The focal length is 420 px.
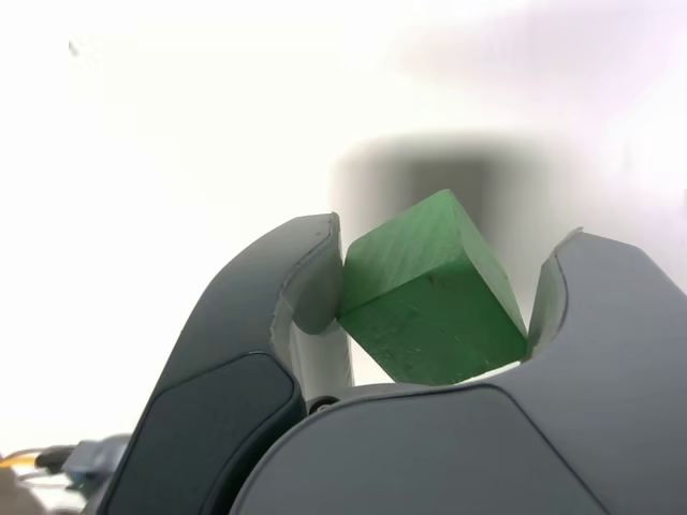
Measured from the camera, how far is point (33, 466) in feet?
1.375

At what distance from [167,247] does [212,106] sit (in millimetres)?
101

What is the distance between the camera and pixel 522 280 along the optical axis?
26.1 cm

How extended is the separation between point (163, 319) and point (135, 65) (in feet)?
0.576

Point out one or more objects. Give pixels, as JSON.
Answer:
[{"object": "green cube", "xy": [436, 295]}]

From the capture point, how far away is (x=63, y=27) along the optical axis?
0.215 meters

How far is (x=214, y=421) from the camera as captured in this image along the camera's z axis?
64 millimetres

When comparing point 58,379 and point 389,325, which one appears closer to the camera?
point 389,325

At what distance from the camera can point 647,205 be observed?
0.750 feet

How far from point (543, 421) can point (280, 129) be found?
0.678ft

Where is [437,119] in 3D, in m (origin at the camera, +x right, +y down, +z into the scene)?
(0.051, -0.072, 0.219)

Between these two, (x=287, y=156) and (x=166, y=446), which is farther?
(x=287, y=156)

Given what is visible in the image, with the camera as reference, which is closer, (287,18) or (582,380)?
(582,380)

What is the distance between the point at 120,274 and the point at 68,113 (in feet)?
0.361

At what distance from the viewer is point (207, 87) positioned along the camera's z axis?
0.223m

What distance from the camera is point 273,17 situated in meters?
0.203

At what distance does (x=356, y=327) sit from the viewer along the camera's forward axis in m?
0.114

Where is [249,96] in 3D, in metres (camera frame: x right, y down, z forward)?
(-0.048, -0.087, 0.223)
